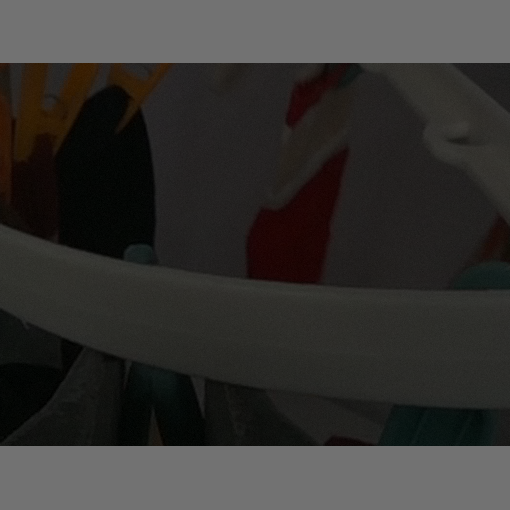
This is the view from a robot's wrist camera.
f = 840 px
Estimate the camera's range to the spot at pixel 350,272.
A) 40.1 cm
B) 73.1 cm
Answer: B) 73.1 cm
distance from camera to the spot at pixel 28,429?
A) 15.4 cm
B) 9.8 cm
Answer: B) 9.8 cm
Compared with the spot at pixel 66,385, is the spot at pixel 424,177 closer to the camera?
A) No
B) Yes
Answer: A) No
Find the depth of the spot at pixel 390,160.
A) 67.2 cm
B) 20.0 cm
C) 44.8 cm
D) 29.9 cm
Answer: A) 67.2 cm
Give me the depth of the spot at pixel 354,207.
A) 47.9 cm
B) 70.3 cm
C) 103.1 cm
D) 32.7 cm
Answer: B) 70.3 cm
